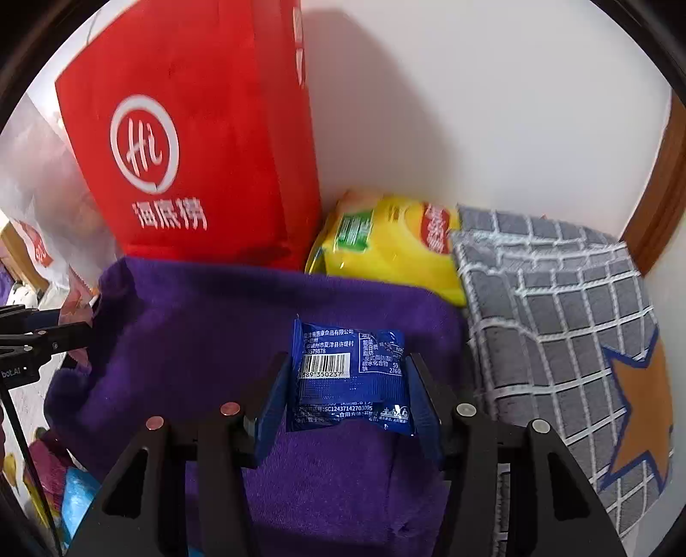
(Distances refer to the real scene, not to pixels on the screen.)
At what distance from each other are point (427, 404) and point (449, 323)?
4.27 inches

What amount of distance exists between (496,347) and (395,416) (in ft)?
0.254

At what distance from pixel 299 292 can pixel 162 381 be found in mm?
141

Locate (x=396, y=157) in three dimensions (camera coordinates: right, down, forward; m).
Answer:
(0.048, -0.133, 0.235)

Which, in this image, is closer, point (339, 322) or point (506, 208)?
point (339, 322)

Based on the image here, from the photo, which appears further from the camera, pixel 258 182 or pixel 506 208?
pixel 506 208

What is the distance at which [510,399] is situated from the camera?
0.376ft

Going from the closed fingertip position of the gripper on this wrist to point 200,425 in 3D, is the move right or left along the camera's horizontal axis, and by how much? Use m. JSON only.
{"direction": "left", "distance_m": 0.045}

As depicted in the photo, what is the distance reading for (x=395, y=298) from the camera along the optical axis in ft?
0.629

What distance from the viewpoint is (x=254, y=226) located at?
0.175 m

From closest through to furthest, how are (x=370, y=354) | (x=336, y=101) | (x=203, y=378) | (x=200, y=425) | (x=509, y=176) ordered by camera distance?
(x=200, y=425) → (x=370, y=354) → (x=203, y=378) → (x=336, y=101) → (x=509, y=176)

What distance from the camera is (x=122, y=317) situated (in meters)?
0.202

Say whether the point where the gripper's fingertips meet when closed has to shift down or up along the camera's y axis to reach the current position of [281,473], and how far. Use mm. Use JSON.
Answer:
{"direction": "down", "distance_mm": 78}

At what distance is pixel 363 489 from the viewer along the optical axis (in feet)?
0.413

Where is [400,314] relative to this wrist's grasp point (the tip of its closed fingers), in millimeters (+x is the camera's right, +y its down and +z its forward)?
(37, -20, 60)

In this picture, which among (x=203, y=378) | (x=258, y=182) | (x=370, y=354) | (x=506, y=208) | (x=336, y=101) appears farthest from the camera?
(x=506, y=208)

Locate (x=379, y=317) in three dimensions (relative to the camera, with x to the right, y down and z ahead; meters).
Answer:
(0.023, 0.019, 0.194)

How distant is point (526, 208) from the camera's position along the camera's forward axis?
24.9 cm

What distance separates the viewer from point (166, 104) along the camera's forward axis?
4.06 inches

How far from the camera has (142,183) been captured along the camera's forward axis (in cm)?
15.3

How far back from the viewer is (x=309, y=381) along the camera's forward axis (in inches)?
4.06

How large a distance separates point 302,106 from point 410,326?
0.190 metres

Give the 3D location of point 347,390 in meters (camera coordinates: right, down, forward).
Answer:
(0.000, 0.039, 0.099)

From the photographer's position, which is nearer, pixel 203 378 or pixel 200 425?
pixel 200 425

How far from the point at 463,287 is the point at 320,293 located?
0.105 metres

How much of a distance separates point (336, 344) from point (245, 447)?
0.201ft

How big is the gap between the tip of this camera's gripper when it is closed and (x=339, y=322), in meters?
0.074
